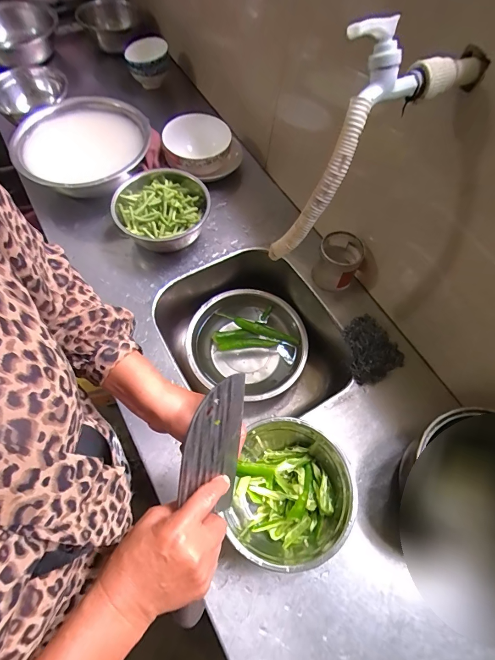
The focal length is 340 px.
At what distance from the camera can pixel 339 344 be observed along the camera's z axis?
0.770 metres

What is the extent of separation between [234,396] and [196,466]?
0.085m

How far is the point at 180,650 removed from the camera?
0.986m

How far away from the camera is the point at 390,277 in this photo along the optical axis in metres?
1.105

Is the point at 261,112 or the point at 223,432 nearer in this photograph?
the point at 223,432

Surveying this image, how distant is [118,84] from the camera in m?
1.139

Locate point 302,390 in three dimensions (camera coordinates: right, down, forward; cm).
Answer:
(12.4, 13.9, 77.9)

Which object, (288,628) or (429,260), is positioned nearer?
(288,628)

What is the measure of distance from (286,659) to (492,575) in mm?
321

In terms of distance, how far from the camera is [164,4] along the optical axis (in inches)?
41.19

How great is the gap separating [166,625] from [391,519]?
900mm

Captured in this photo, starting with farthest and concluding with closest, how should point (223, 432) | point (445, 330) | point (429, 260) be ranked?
point (429, 260) → point (445, 330) → point (223, 432)

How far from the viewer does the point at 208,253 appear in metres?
0.742

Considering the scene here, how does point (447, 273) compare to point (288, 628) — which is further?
point (447, 273)

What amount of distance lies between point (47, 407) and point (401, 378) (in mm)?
622

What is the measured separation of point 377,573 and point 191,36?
137.7 centimetres

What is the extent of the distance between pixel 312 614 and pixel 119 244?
2.458 feet

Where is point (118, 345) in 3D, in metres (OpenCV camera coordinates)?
(-0.140, 0.017, 0.373)

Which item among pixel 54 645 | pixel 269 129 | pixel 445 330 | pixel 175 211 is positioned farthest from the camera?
pixel 269 129

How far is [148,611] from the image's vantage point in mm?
283

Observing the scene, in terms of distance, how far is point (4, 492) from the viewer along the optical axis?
0.187 metres

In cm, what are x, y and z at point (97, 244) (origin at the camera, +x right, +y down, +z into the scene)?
(-32.8, -18.6, 76.5)

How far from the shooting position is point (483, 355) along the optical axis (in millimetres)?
614
